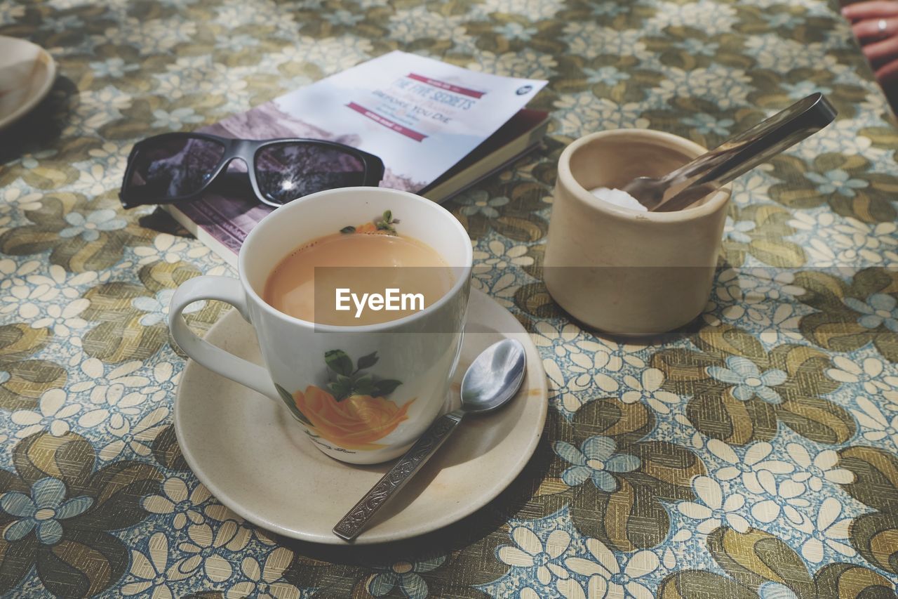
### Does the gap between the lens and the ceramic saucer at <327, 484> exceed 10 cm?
Yes.

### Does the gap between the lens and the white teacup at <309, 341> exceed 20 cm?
Yes.

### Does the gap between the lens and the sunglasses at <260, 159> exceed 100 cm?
No.

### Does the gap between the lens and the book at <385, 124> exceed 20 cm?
Yes.

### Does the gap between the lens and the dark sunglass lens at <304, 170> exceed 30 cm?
Yes.

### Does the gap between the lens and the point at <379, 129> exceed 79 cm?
No.

